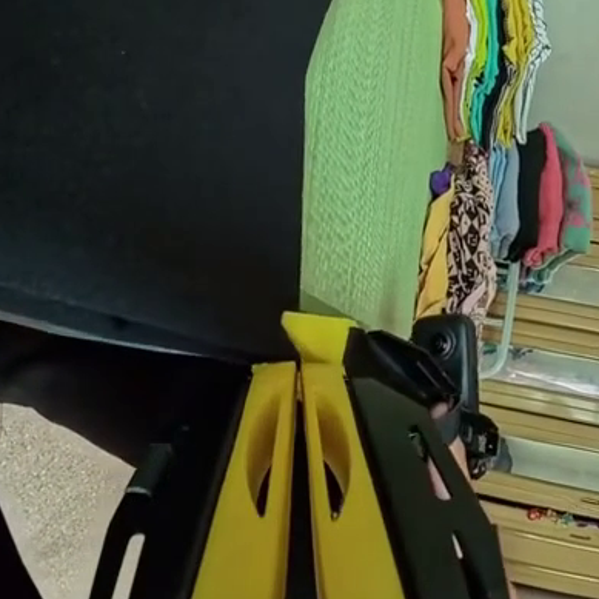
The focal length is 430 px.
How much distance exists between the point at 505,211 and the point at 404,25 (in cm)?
102.1

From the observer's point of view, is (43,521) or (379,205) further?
(43,521)

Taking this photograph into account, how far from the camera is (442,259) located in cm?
89.1

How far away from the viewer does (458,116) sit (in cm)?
102.9

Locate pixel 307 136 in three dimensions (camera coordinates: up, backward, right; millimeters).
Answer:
(129, -335, 6)

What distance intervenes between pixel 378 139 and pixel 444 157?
0.66 metres

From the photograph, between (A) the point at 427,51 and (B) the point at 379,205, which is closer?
(B) the point at 379,205

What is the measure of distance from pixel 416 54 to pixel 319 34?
43.9 centimetres

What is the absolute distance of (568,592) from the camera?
145.2 centimetres

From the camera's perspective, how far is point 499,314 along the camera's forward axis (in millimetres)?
1738

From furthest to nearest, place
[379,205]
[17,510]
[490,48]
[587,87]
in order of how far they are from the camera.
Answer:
[587,87] > [490,48] > [17,510] > [379,205]

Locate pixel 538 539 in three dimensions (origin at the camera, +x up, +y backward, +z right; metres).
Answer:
(-1.020, -1.549, 1.079)

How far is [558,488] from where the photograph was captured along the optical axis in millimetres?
1573

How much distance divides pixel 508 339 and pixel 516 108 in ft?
3.40

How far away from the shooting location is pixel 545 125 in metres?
1.43

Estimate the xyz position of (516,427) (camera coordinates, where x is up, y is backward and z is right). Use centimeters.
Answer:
(-54.4, -175.7, 99.0)

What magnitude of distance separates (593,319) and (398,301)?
1.53m

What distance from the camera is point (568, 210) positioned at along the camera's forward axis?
4.542 ft

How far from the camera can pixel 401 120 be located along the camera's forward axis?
1.993 ft

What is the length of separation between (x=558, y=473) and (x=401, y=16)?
74.15 inches

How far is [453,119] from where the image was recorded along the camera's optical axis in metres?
1.04

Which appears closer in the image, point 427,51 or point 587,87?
point 427,51

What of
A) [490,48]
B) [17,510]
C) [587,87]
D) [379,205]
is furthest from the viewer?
[587,87]
